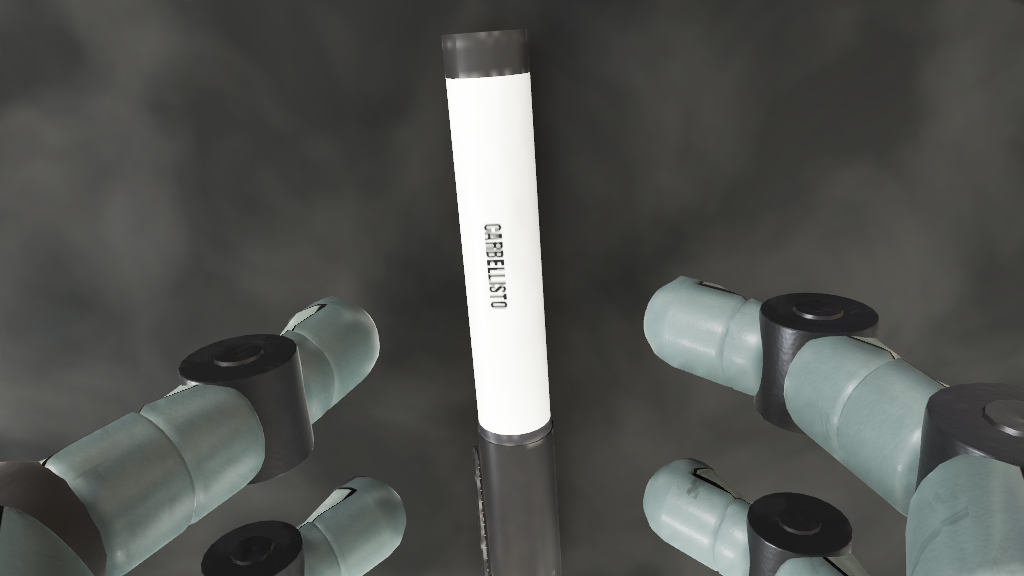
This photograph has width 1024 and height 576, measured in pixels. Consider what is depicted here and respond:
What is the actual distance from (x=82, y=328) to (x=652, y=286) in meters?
0.135

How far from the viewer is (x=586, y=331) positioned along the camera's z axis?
0.175 m

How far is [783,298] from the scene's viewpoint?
11.1 cm

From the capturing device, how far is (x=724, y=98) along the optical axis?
156 millimetres

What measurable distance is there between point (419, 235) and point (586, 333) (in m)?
0.046

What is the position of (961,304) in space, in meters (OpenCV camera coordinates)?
(0.107, 0.004, 0.173)

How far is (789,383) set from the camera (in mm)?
100

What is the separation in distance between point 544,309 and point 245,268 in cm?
7.0

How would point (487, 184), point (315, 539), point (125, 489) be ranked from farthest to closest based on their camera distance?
point (487, 184)
point (315, 539)
point (125, 489)

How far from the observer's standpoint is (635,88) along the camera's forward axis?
156 mm

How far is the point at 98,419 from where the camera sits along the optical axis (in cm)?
18.1

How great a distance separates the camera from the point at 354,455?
0.608ft

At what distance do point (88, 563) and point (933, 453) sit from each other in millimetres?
89

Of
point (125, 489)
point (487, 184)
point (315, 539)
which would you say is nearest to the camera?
point (125, 489)

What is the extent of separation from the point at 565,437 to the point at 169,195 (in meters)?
0.109

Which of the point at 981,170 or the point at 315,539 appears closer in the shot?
the point at 315,539

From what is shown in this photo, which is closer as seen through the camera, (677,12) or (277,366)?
(277,366)

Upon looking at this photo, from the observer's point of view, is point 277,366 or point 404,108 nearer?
point 277,366

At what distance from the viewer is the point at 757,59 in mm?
154

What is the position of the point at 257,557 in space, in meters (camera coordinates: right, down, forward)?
(-0.041, 0.043, 0.117)

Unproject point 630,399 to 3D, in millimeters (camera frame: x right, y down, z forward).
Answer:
(29, 28, 181)

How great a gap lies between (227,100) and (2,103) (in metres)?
0.048

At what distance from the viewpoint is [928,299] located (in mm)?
173
